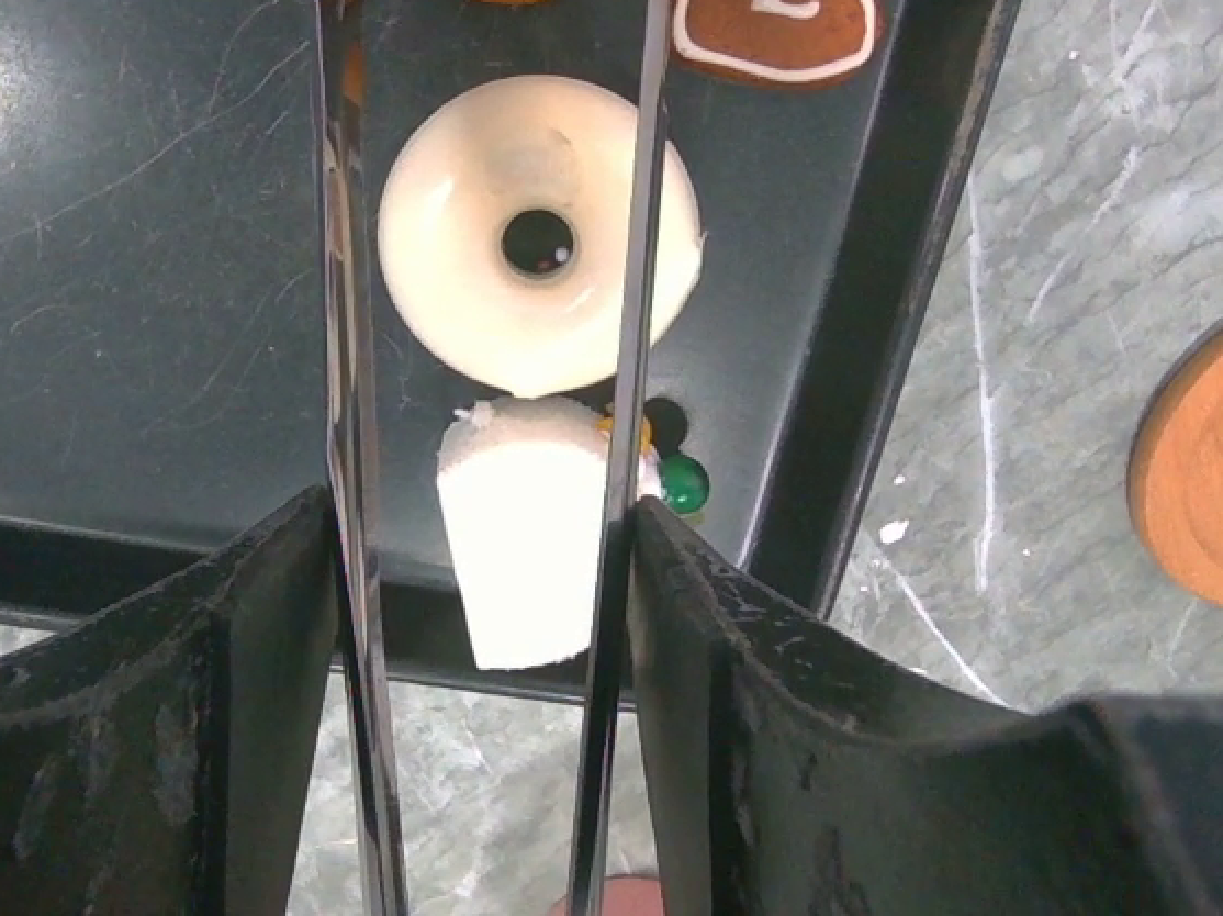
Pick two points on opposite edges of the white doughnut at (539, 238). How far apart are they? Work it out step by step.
Actual span ≈ 6.5 cm
Edge pixels: (490, 382), (516, 78)
Apparent span = √((516 - 490)² + (382 - 78)²) = 305 px
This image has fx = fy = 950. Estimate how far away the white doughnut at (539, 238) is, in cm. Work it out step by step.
Distance from the camera = focal length × actual span / apparent span = 950 × 6.5 / 305 = 20.2 cm
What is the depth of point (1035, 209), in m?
0.226
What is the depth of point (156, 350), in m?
0.236
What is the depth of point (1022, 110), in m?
0.218
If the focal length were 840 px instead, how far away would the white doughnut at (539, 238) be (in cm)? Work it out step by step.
Distance from the camera = focal length × actual span / apparent span = 840 × 6.5 / 305 = 17.9 cm
